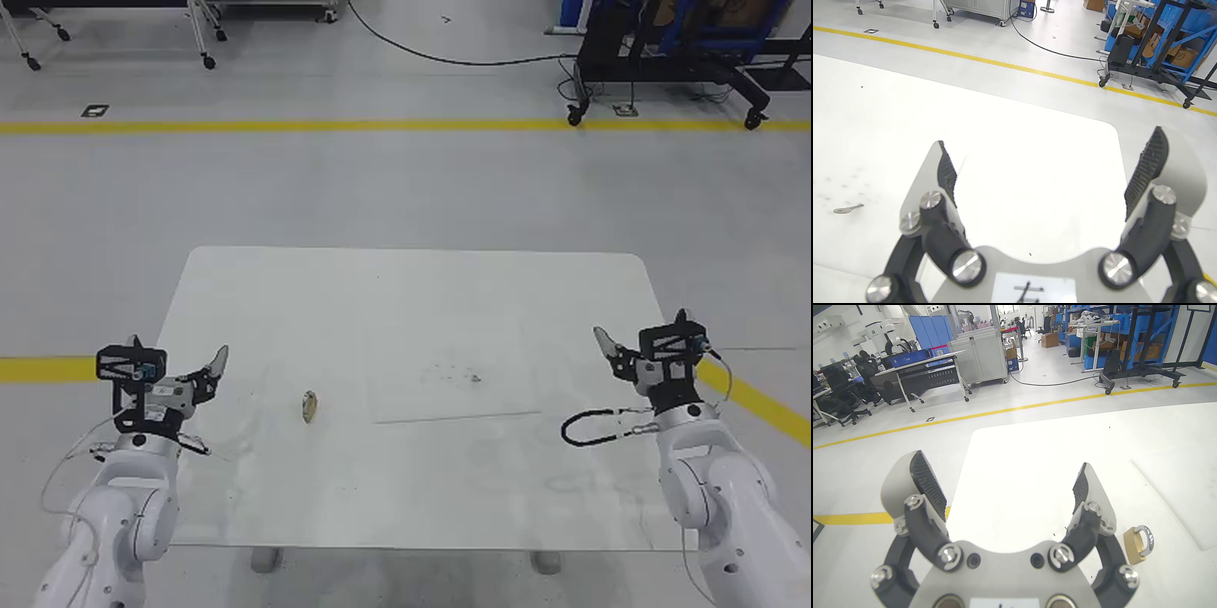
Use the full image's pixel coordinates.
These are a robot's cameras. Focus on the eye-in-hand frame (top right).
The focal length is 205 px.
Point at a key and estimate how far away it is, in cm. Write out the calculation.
Location: (848, 208)
Opposite edges: (833, 212), (862, 206)
Apparent span = √((862 - 833)² + (212 - 206)²) = 30 px
Actual span ≈ 3.7 cm
Depth = focal length · actual span / apparent span = 205 · 3.7 / 30 = 25.3 cm
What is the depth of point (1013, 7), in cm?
341.4
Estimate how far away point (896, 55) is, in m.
1.966
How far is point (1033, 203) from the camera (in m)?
0.307
